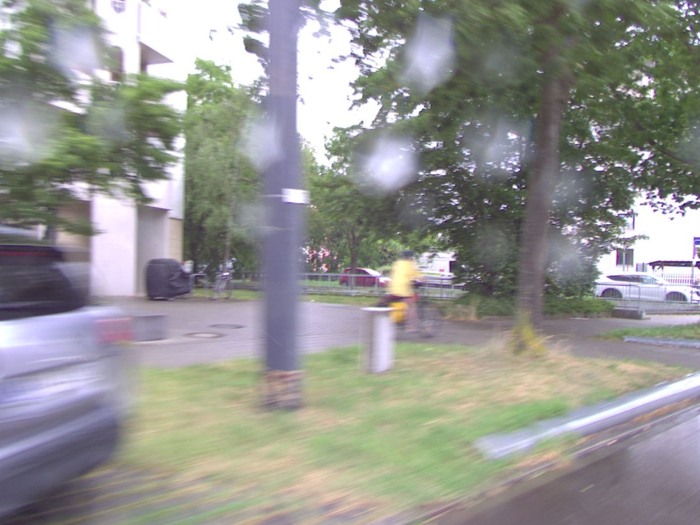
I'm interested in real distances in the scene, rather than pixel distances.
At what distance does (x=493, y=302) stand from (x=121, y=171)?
11095mm

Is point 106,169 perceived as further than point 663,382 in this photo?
Yes

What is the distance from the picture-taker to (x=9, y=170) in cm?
920

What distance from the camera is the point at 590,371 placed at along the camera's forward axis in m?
7.42

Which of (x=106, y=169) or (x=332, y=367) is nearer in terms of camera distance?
(x=332, y=367)

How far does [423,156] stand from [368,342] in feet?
32.2

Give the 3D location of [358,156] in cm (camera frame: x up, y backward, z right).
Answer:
(302, -1743, 24)

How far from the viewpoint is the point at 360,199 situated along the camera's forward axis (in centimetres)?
1784

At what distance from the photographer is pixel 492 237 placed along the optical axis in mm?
17641

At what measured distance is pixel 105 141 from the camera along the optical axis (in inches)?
375

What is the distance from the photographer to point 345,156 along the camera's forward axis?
56.4 ft

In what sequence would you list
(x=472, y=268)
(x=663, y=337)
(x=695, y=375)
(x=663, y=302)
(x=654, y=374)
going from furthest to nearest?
(x=663, y=302) → (x=472, y=268) → (x=663, y=337) → (x=695, y=375) → (x=654, y=374)

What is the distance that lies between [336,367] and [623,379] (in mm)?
3489

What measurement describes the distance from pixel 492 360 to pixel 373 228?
1468cm

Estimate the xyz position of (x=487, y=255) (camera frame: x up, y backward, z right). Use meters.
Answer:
(0.17, -16.83, 3.85)

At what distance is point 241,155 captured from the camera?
21.6 meters

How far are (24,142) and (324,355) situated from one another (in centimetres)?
564

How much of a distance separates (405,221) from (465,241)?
2.70 meters

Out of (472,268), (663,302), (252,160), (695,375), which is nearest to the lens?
(695,375)

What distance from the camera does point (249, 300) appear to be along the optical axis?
64.0ft

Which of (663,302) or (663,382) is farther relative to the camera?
(663,302)

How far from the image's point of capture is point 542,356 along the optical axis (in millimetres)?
7821

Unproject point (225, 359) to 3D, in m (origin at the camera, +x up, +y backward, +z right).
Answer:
(-1.22, -7.51, -1.64)
